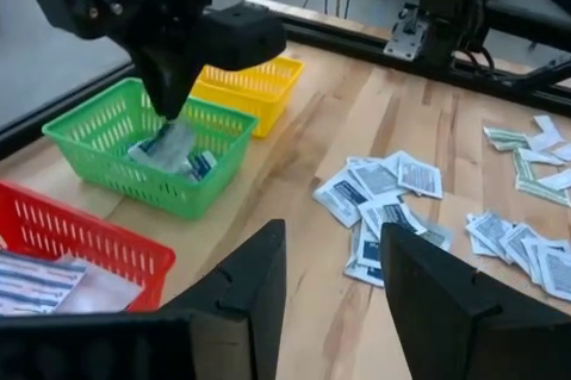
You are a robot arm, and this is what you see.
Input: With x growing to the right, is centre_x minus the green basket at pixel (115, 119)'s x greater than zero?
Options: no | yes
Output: yes
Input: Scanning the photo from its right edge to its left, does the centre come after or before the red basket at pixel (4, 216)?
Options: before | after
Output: before
